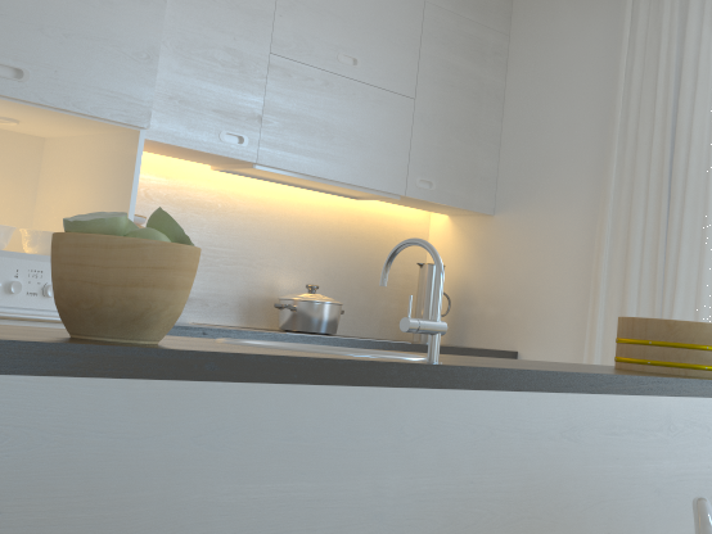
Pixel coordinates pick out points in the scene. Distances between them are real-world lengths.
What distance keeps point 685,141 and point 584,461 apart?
8.26ft

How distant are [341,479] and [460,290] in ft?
11.7

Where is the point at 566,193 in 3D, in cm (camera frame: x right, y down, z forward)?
(91, -32, 490)

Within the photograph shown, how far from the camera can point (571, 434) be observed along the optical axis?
7.14ft

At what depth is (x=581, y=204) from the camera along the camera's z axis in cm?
483

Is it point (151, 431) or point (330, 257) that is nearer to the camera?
point (151, 431)

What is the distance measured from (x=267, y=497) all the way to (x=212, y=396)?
0.18 m

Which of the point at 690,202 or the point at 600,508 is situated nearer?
the point at 600,508

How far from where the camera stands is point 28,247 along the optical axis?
3710 mm

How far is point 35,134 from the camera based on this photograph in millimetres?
3955

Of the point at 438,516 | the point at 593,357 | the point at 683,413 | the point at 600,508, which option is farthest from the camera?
the point at 593,357

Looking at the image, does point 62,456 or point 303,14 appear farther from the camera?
point 303,14

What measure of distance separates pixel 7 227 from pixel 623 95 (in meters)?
2.50

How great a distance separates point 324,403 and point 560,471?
637 millimetres

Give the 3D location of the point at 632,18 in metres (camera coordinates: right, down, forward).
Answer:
(1.17, -1.05, 4.68)

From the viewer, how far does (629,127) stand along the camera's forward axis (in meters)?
4.62

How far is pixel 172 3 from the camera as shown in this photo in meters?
3.91

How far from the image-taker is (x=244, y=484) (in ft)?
5.34

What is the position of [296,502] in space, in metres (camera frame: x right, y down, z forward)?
(-0.08, 0.34, 1.69)

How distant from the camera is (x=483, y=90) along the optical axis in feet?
16.7

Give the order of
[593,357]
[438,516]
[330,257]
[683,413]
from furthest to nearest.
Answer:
[330,257], [593,357], [683,413], [438,516]

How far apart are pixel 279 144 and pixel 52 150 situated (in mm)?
799

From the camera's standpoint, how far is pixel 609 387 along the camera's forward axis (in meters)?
2.27
